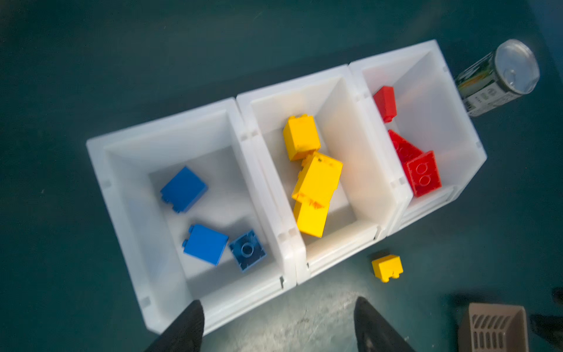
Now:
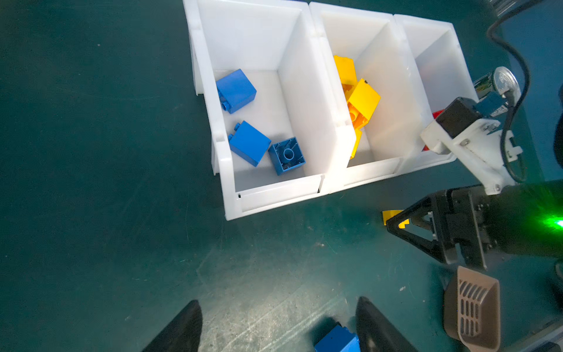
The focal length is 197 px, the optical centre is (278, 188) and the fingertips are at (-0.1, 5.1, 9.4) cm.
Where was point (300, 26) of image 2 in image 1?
[230, 123]
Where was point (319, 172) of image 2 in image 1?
[279, 270]
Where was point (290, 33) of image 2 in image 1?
[225, 125]
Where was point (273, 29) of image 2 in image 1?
[204, 130]
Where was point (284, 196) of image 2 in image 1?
[244, 306]
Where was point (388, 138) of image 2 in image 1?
[363, 200]
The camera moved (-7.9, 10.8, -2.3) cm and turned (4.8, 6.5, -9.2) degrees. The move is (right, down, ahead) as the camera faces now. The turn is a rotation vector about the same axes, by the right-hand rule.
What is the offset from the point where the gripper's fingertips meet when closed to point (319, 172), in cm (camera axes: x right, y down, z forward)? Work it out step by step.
Match in image 1: (279, 270)
Lens distortion: small
Without the rotation = (279, 270) rotated by (-4.8, -6.5, 9.2) degrees = (241, 288)
Disparity in y = 288 - 172 = 116 px
Pixels from centre = 288 - 188 = 100 px
Depth = (focal length * move down - pixels from centre * move ahead) / disparity = (197 * 10.8 - 100 * (-2.3)) / 116 = (2127.6 - (-230)) / 116 = 2357.6 / 116 = 20.3 cm
Right of the camera ~ 4.2 cm
Down from the camera ~ -1.5 cm
From the fingertips = (right, down, depth) - fingertips = (4.2, -1.5, 20.3) - (-0.1, 5.1, 9.4) = (4.3, -6.6, 10.9) cm
Between the fingers? no
